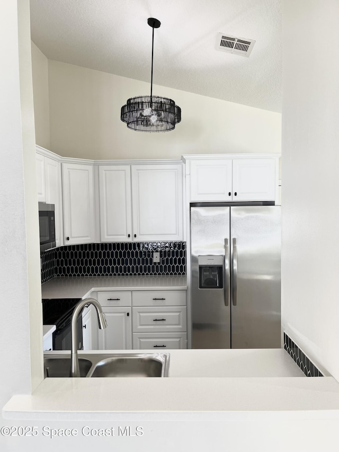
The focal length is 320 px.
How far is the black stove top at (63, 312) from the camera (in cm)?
257.6
